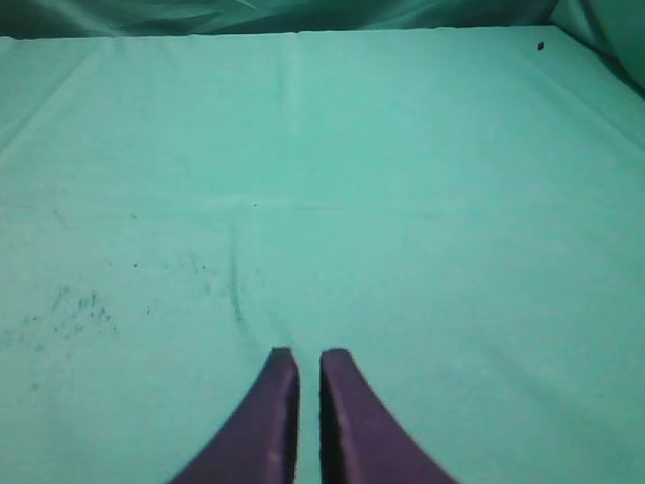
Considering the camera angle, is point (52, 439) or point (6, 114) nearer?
point (52, 439)

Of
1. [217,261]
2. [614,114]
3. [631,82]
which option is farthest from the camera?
[631,82]

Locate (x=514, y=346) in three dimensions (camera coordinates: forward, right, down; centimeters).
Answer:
(29.0, 9.7, 5.3)

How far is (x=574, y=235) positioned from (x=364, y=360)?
0.165m

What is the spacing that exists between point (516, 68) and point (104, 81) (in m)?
0.410

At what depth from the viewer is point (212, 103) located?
51.8cm

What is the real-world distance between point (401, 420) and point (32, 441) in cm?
16.9

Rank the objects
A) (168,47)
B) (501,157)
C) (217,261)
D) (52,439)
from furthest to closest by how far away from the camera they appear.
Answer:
(168,47) → (501,157) → (217,261) → (52,439)

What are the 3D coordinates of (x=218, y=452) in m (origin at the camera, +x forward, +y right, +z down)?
(0.077, -0.014, 0.029)

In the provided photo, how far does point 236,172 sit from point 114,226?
9.8cm

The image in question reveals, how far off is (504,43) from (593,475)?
46.8 cm

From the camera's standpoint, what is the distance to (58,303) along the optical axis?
32.5 centimetres

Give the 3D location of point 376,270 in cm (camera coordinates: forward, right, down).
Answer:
(33.7, 3.2, 1.7)

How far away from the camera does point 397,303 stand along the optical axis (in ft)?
1.037

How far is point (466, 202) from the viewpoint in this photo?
385mm

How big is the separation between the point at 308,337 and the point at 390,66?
0.355 metres

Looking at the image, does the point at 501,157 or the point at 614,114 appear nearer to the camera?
the point at 501,157

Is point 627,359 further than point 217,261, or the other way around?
point 217,261

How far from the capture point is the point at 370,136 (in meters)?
0.458

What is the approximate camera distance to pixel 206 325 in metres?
0.309

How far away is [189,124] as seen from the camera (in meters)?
0.486

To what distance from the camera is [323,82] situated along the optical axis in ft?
1.767

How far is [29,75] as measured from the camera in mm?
583
